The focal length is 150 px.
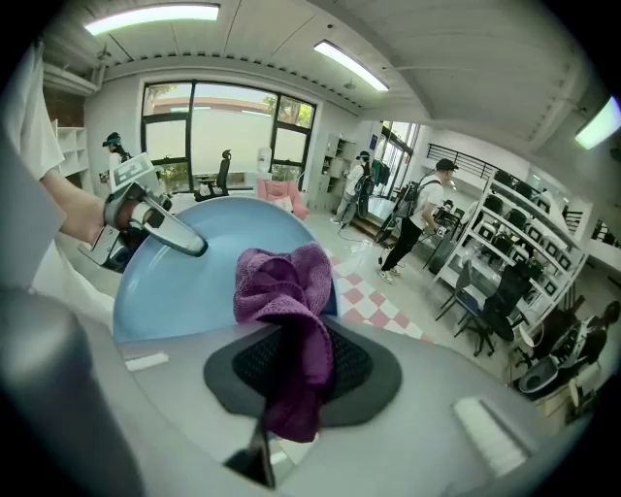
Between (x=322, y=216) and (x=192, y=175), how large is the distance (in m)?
2.938

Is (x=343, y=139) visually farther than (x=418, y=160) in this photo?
No

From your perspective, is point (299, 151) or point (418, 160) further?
point (418, 160)

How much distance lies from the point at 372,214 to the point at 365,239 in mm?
1086

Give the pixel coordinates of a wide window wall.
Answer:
[218,127]

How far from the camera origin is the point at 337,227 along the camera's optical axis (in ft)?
9.986

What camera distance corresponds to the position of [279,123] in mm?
2654

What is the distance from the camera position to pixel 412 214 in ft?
4.816

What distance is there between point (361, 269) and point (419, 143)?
23.348 ft

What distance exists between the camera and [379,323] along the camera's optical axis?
48.2 centimetres

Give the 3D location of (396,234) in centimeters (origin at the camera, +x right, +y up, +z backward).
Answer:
(186.5, 20.2, -277.7)

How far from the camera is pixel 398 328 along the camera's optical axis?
466 millimetres

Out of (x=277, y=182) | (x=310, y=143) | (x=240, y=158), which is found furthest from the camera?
(x=310, y=143)

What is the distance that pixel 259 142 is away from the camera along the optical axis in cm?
268.4

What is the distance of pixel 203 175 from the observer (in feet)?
8.003

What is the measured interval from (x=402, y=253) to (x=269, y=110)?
3618 mm

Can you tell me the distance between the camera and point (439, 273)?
191.1 cm

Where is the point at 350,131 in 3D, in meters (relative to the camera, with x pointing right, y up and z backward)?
(1.155, 2.954, -3.215)
